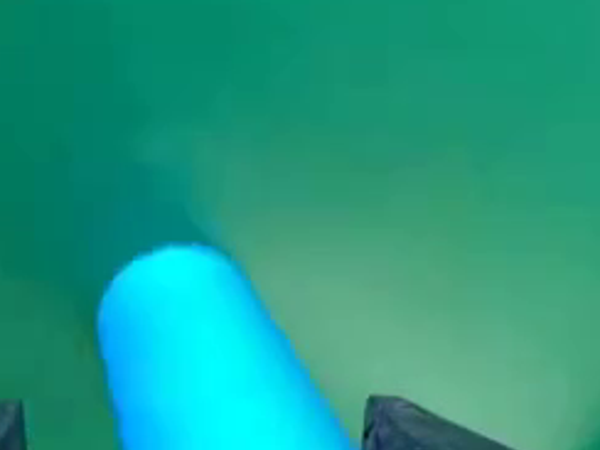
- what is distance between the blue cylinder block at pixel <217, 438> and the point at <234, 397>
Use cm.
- 0.8 centimetres
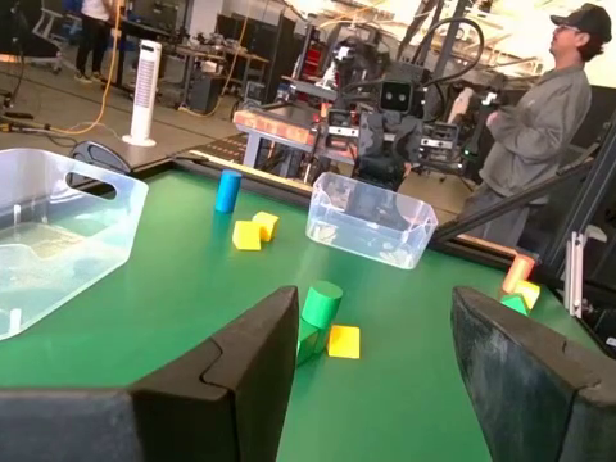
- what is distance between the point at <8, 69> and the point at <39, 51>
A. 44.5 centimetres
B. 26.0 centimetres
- A
